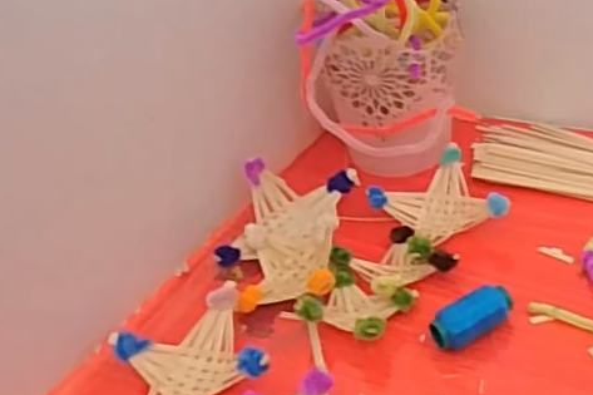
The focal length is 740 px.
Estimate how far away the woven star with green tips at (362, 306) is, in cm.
49.9
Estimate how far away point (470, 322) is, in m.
0.469
